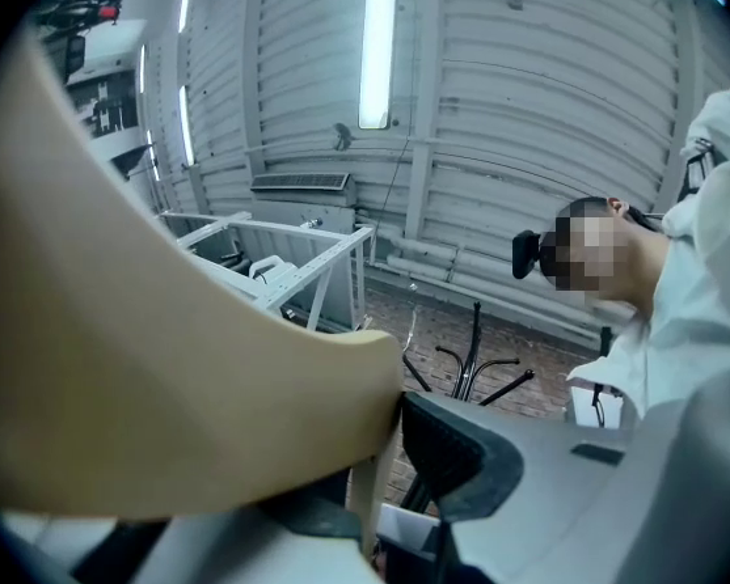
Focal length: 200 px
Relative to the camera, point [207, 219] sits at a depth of 127 cm.
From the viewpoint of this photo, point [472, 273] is 133 cm away.
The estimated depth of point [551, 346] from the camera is 111 cm.
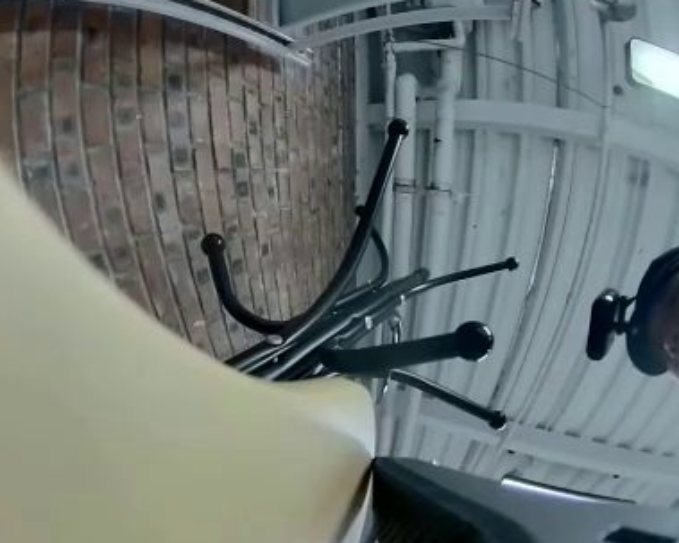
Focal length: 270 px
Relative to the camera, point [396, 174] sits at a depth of 120 cm.
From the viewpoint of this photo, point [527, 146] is 124 cm away.
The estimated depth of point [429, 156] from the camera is 136 cm.
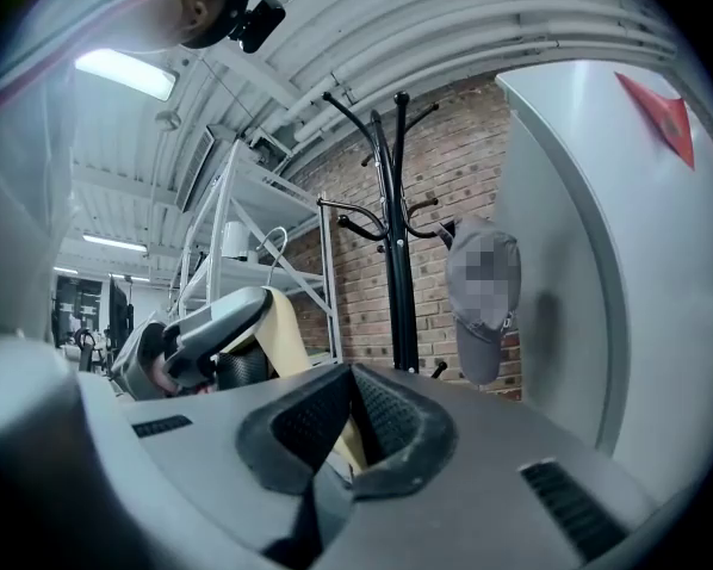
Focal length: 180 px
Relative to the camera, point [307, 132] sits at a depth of 102 cm.
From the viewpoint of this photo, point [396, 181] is 31 cm away.
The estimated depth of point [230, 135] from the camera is 104 cm.
